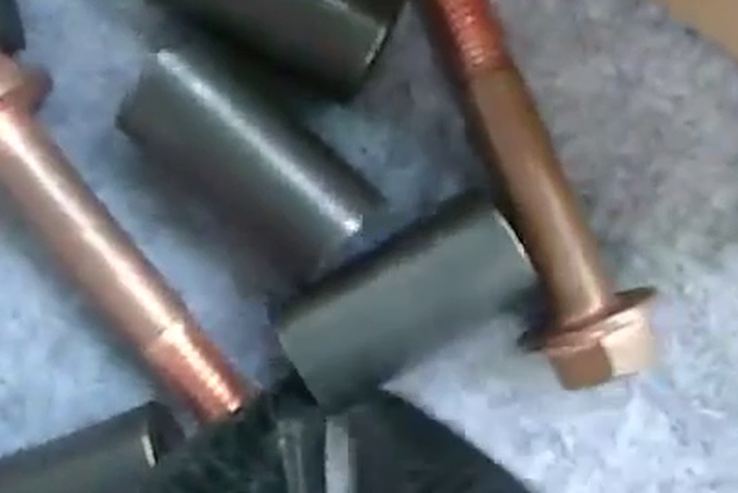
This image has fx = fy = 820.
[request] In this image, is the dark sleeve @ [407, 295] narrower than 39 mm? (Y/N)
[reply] Y
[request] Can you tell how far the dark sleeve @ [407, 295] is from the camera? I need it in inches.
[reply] 4.3 in
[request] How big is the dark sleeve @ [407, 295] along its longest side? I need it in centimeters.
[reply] 3.4 cm
